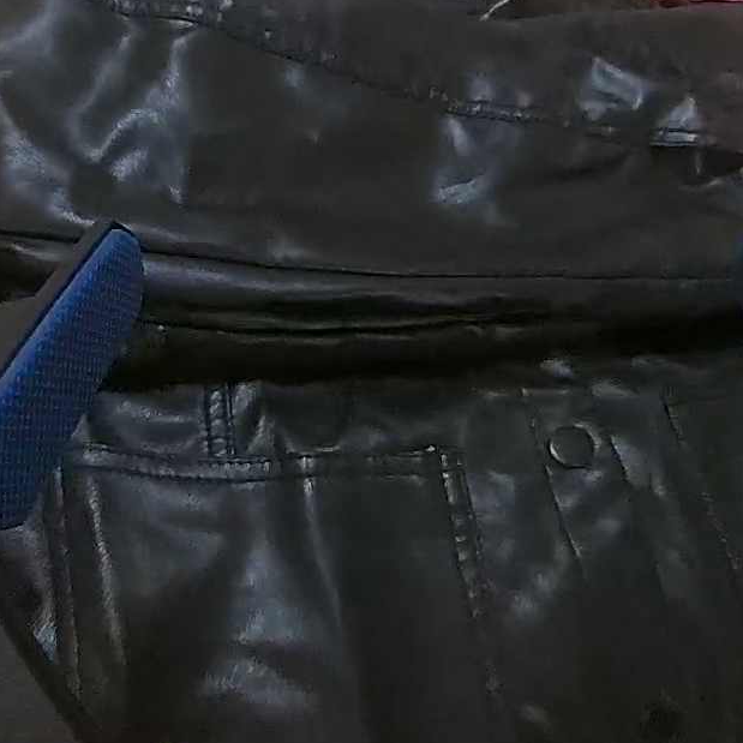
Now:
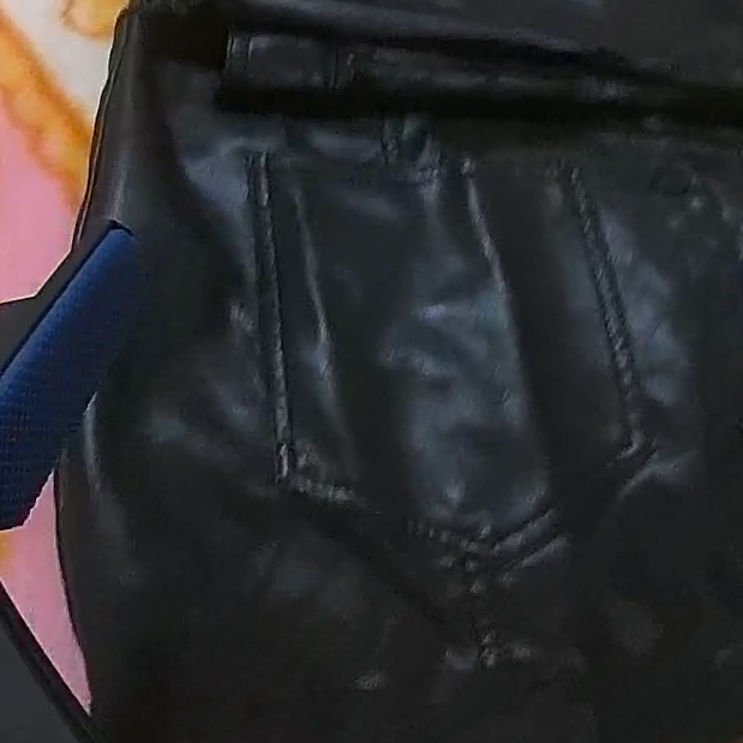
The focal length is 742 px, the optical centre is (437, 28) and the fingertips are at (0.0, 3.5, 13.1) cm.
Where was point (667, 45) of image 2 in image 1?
[579, 266]
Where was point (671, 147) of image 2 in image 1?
[575, 398]
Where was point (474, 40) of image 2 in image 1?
[319, 300]
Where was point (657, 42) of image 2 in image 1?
[565, 264]
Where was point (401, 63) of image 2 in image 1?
[227, 326]
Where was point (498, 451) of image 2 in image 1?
out of view
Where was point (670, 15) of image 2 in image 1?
[584, 218]
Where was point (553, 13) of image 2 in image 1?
[434, 234]
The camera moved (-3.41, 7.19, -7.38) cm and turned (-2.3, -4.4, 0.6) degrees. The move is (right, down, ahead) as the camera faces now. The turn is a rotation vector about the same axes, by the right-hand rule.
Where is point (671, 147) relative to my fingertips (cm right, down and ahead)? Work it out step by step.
In image 1: (575, 398)
Lens distortion: too large to triangulate
Estimated depth ~ 31.9 cm
Right of the camera ~ 10.5 cm
Down from the camera ~ 5.3 cm
Offset = (right, down, depth) - fingertips = (10.5, 5.3, 31.9) - (0.0, 3.5, 13.1) = (10.5, 1.8, 18.8) cm
Between the fingers? no
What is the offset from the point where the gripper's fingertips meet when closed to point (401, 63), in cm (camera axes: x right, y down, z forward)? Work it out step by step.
In image 1: (227, 326)
Lens distortion: too large to triangulate
Estimated depth ~ 29.3 cm
Right of the camera = (x - centre x) * depth / focal length = (401 - 437) * 29.3 / 742 = -1.4 cm
Down from the camera = (y - centre y) * depth / focal length = (63 - 28) * 29.3 / 742 = 1.4 cm
Offset = (right, down, depth) - fingertips = (-1.4, 1.4, 29.3) - (0.0, 3.5, 13.1) = (-1.4, -2.1, 16.2) cm
Between the fingers? no
